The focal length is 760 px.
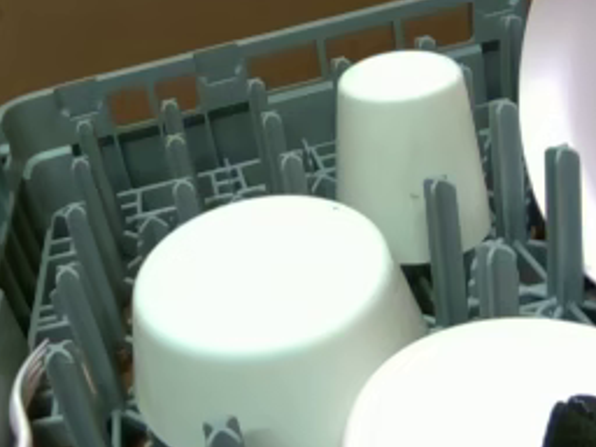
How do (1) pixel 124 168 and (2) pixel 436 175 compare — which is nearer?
(2) pixel 436 175

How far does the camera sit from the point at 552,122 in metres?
0.374

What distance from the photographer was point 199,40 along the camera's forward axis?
0.585m

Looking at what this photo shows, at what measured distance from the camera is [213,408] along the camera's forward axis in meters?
0.251

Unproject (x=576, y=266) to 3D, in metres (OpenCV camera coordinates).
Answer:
(0.115, 0.017, 0.339)

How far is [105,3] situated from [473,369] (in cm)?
44.4

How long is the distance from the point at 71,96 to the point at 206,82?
3.52 inches

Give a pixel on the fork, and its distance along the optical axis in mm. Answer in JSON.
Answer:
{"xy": [22, 438], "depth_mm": 308}

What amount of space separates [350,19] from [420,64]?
14.6 centimetres

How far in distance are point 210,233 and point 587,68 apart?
0.194 m

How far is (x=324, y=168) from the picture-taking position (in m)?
0.495

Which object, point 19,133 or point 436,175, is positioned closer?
point 436,175

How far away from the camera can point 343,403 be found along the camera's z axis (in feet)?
0.824

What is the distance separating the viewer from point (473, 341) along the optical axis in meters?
0.227

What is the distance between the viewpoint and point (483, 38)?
1.660ft

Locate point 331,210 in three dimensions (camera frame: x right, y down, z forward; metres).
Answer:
(0.012, -0.005, 0.303)

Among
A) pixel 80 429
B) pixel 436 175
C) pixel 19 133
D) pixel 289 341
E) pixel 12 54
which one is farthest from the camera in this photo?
pixel 12 54

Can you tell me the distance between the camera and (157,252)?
0.972 ft
